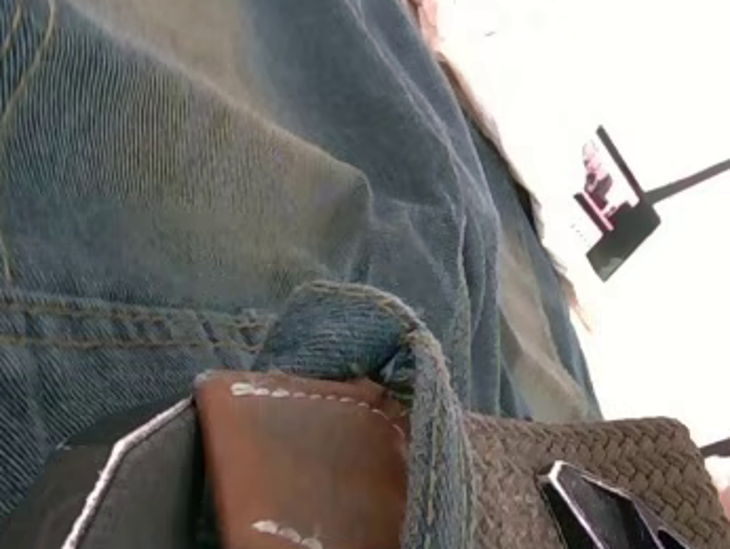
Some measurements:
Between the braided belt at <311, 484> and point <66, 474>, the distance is 31 millimeters.
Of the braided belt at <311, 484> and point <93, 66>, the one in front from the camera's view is the braided belt at <311, 484>.
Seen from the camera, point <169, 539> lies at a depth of 83 millimeters.
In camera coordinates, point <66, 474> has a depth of 73 millimeters.
